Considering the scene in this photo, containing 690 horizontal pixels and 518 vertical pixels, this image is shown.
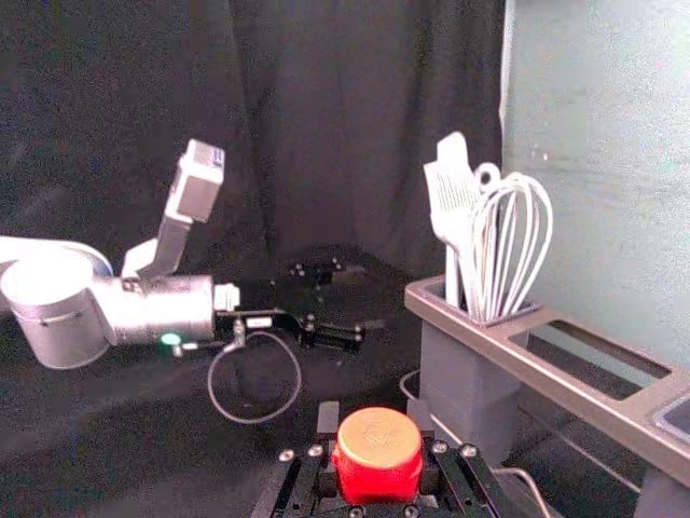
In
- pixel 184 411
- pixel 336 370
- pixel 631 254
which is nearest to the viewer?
pixel 184 411

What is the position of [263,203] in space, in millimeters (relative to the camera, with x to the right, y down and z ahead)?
(-153, -107, 806)

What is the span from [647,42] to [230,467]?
78.0 centimetres

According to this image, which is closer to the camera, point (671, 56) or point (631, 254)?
point (671, 56)

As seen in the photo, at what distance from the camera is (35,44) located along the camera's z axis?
599 millimetres

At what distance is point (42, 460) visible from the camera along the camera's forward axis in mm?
371

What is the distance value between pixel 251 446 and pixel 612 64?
2.464 feet

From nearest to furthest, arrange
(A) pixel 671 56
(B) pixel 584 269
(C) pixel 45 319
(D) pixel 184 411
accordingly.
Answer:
(C) pixel 45 319 → (D) pixel 184 411 → (A) pixel 671 56 → (B) pixel 584 269

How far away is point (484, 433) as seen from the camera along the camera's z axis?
0.279 meters

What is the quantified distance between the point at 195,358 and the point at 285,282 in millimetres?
180

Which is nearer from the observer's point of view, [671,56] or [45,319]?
[45,319]

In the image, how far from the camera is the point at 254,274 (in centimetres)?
78.3

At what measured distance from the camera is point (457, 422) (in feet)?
0.925

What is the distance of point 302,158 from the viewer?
80.0 cm

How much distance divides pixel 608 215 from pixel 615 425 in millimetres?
653

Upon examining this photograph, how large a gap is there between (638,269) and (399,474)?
74.1 centimetres

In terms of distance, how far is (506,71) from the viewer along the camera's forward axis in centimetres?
81.6

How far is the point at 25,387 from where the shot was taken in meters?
0.466

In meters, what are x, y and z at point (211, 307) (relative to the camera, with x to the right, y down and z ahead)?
(-0.111, 0.040, 0.357)

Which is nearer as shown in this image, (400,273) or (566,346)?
(400,273)

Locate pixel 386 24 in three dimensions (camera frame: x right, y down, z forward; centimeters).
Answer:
(7.5, -42.1, 75.4)

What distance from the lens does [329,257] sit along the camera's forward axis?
84.7cm

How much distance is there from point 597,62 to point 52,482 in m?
0.890
